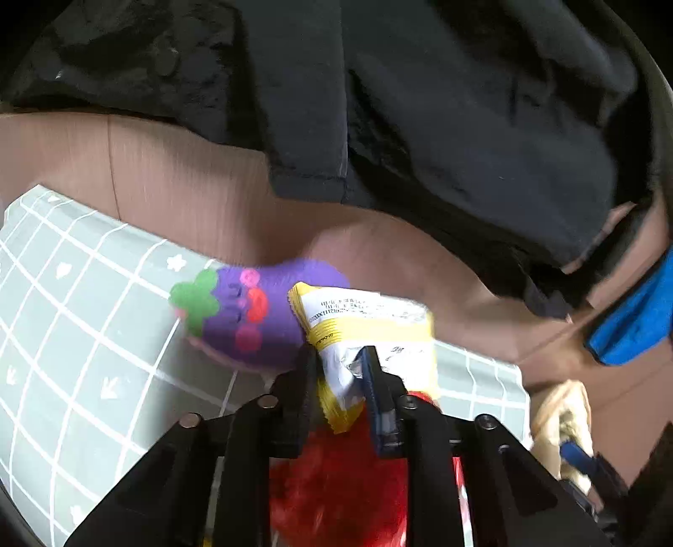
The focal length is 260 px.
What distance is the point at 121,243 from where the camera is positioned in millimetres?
141

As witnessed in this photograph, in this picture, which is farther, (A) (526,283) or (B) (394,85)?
(A) (526,283)

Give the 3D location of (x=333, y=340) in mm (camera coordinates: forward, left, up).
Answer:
(113, 1, -25)

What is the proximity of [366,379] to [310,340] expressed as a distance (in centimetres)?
3.5

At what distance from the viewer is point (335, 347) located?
112 mm

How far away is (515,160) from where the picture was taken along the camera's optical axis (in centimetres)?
7.6

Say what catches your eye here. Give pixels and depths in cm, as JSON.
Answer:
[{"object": "yellow snack wrapper", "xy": [370, 332], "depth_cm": 12.5}]

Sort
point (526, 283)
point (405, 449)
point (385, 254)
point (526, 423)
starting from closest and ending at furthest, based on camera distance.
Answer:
1. point (405, 449)
2. point (526, 283)
3. point (385, 254)
4. point (526, 423)

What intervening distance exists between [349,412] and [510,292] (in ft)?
0.38

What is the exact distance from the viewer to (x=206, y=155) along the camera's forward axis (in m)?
0.12

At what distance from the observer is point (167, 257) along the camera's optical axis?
0.504 ft

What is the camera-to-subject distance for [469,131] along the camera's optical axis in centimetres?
7.7

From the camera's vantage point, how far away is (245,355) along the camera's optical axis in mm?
140

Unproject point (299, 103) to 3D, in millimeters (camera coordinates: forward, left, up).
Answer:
(62, 11, 53)

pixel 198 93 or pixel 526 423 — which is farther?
pixel 526 423

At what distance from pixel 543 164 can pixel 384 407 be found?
11.3 centimetres

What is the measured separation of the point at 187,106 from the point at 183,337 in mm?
126

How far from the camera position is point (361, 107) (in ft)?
0.26
